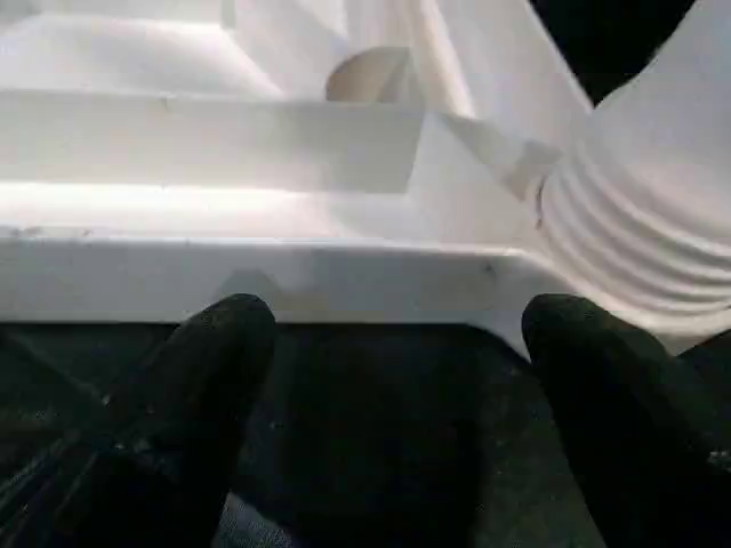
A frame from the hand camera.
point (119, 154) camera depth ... 16.9 cm.
